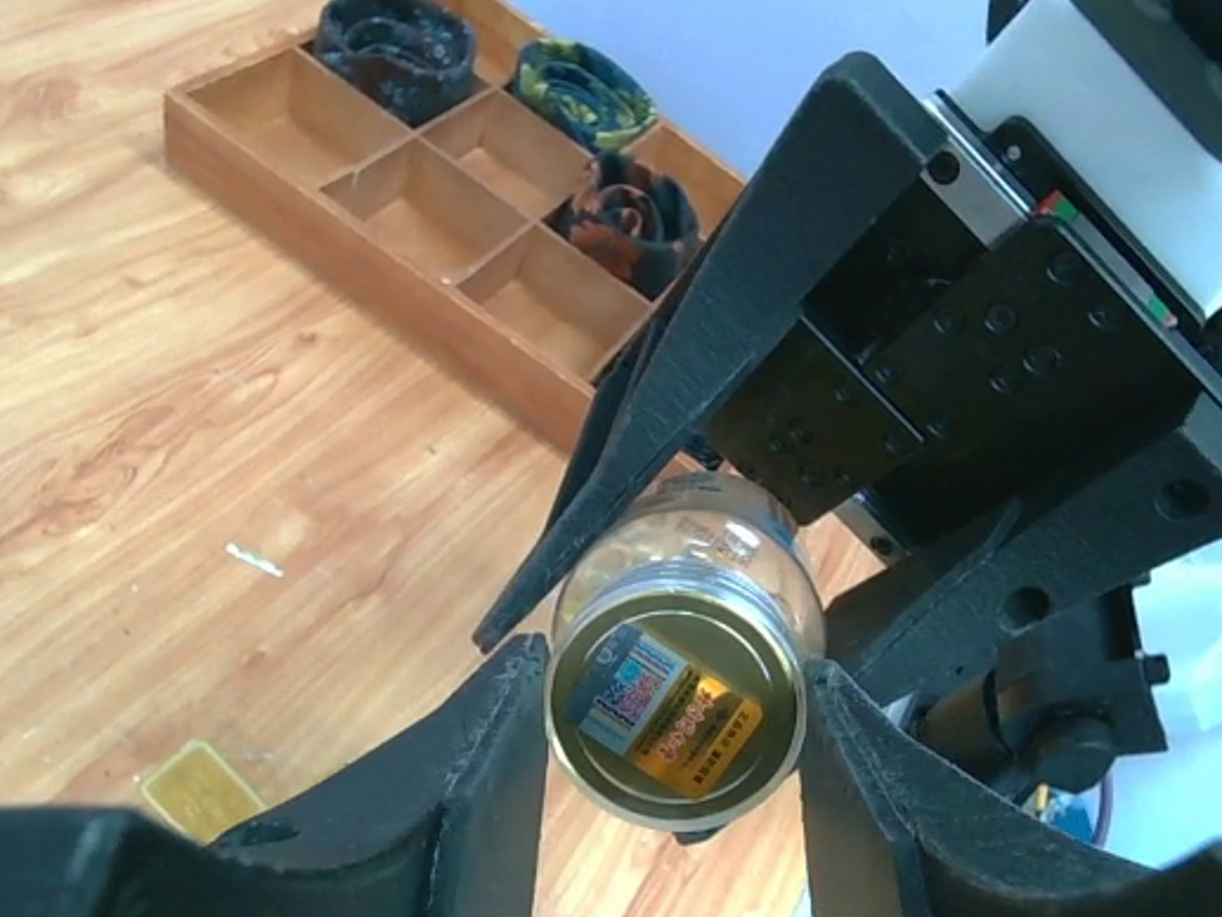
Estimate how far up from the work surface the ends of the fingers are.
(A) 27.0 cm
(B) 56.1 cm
(A) 27.0 cm
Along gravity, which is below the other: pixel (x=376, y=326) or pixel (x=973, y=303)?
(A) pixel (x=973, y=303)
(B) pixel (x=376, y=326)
(B) pixel (x=376, y=326)
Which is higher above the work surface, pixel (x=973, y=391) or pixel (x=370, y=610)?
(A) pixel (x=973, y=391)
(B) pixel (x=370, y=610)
(A) pixel (x=973, y=391)
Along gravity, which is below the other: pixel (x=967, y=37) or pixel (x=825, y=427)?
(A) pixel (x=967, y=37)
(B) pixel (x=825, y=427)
(A) pixel (x=967, y=37)
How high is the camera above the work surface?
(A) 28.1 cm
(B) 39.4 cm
(B) 39.4 cm
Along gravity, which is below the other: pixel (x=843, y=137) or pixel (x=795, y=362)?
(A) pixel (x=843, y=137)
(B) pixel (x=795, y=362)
(B) pixel (x=795, y=362)
